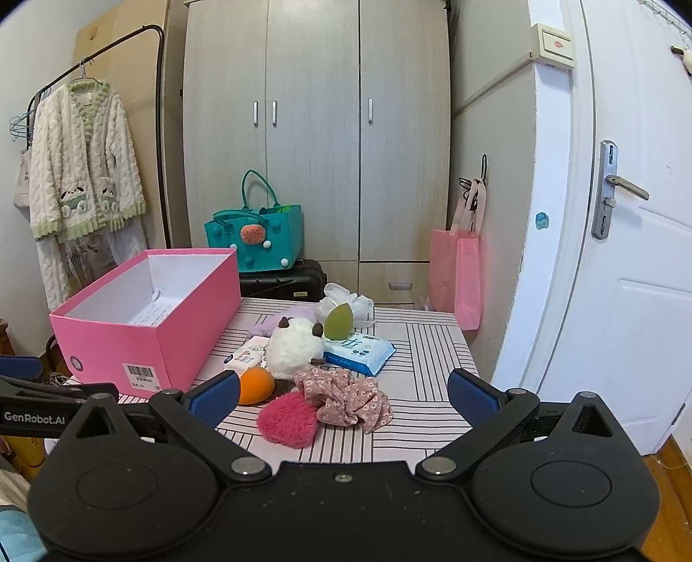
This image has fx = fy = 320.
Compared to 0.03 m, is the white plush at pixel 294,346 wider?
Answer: Yep
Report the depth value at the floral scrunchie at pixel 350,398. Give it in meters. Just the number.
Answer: 0.313
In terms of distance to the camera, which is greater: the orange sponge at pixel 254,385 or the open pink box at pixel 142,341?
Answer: orange sponge
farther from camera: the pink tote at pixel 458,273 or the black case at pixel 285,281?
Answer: black case
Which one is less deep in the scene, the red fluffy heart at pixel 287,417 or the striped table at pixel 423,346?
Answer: red fluffy heart
